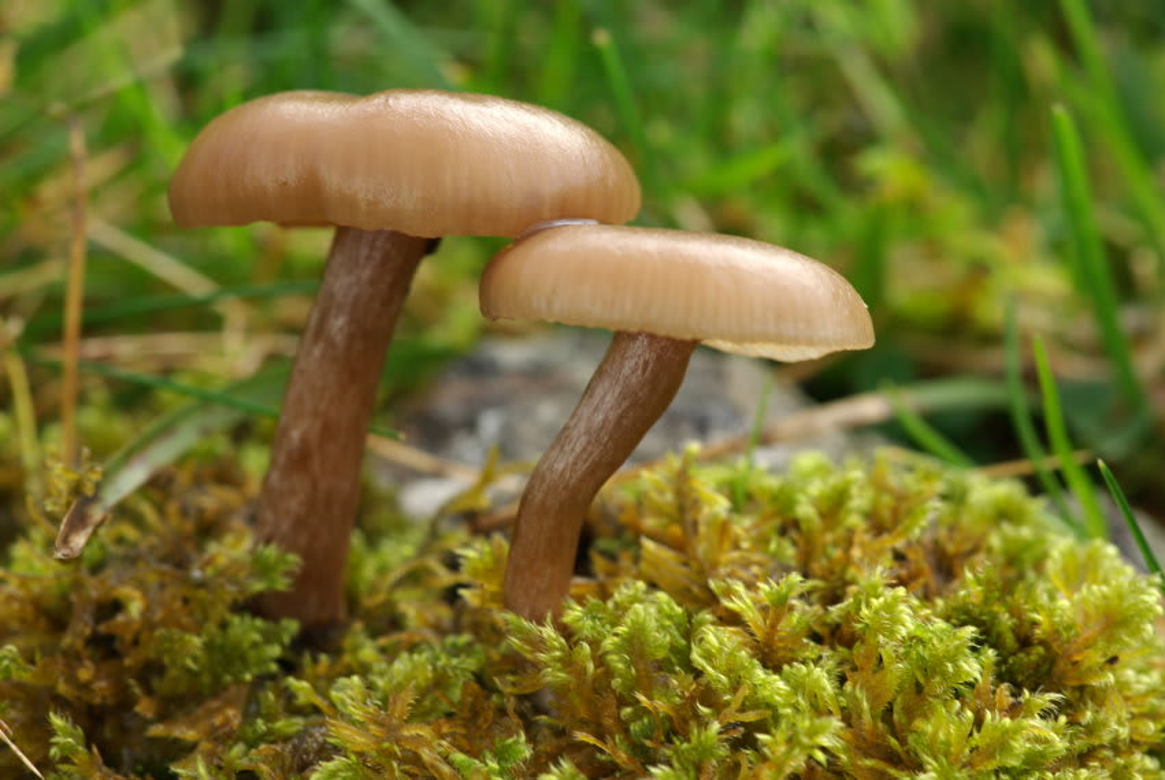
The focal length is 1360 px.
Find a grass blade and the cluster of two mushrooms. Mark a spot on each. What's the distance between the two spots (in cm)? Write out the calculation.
Grass blade: pixel (1093, 260), depth ≈ 13.2 cm
Cluster of two mushrooms: pixel (537, 277), depth ≈ 7.9 cm
Difference across the image ≈ 5.3 cm
Depth difference = 13.2 - 7.9 = 5.3 cm
Distance = √(difference across the image² + depth difference²) = √(5.3² + 5.3²) = 7.5 cm
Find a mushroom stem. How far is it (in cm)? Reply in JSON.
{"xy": [331, 419], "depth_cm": 9.8}
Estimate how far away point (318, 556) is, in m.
0.100
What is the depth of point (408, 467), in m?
0.133
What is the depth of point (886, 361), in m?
0.162
